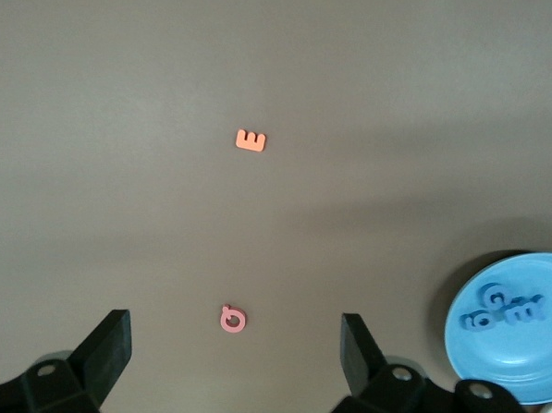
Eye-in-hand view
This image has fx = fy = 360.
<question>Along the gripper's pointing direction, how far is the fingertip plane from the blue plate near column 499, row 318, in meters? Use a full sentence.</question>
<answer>Looking down the gripper's axis, the fingertips are behind the blue plate near column 499, row 318 by 0.267 m.</answer>
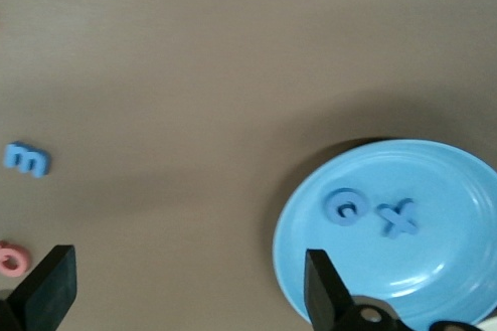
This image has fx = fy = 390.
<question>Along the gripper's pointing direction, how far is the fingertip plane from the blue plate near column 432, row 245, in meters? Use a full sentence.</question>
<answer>Looking down the gripper's axis, the fingertips are behind the blue plate near column 432, row 245 by 0.169 m.</answer>
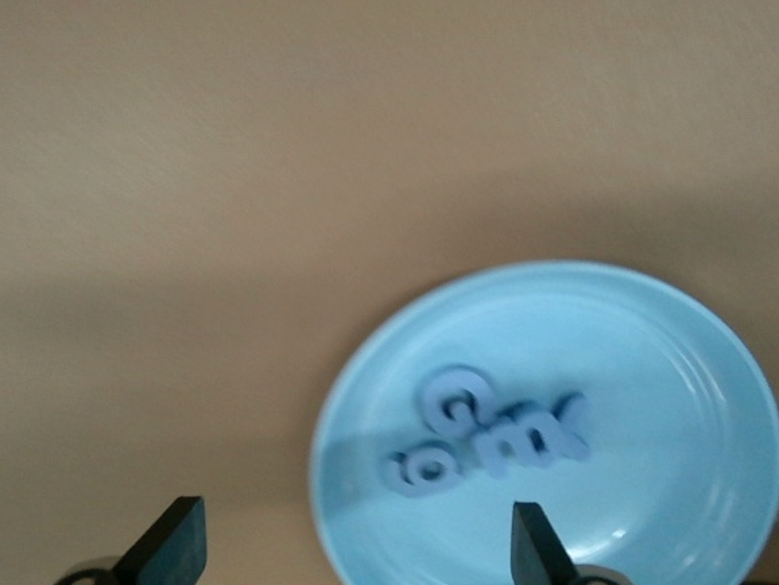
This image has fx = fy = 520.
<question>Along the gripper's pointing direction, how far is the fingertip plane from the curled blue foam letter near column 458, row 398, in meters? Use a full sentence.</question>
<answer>Looking down the gripper's axis, the fingertips are behind the curled blue foam letter near column 458, row 398 by 0.069 m.</answer>
